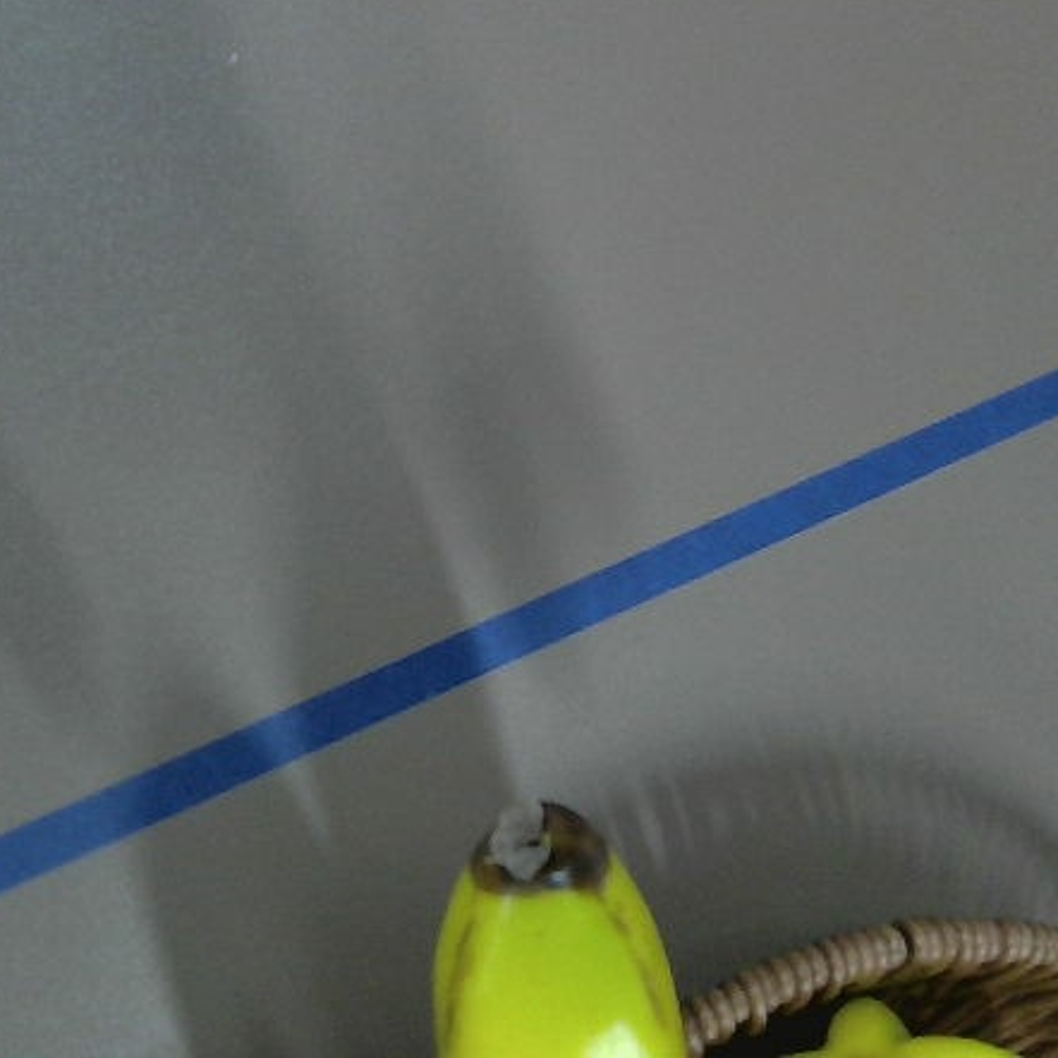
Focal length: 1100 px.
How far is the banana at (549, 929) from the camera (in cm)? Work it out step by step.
Real size: about 2.8 cm
Endpoints: (441, 929), (654, 929)
Size in pixels = 654 - 441 = 213 px
Depth = focal length * real size / size in pixels = 1100 * 2.8 / 213 = 14.5 cm
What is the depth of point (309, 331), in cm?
21.3
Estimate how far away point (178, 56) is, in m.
0.21
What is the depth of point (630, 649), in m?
0.23
